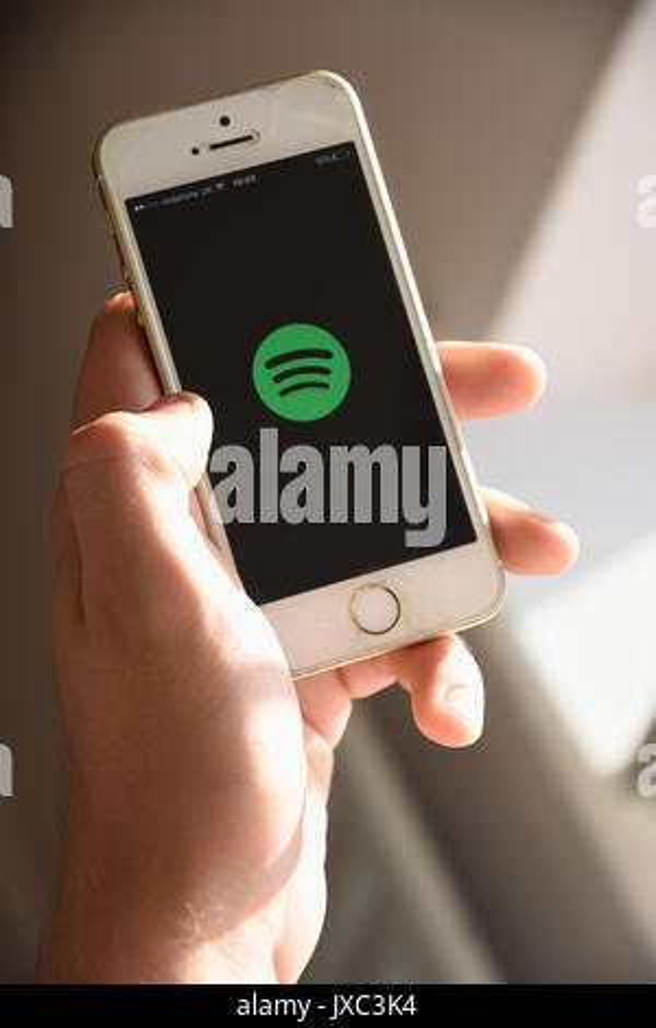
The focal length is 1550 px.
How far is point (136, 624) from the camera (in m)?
0.266
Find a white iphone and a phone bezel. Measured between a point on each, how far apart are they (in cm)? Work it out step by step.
White iphone: at (305, 366), depth ≈ 31.0 cm
Phone bezel: at (291, 134), depth ≈ 31.1 cm
Difference across the image ≈ 4.7 cm
Depth difference = 31.1 − 31.0 = 0.1 cm
Straight-line distance = √(difference across the image² + depth difference²) = √(4.7² + 0.1²) = 4.7 cm
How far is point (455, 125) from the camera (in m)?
0.389
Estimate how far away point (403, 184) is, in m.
0.388
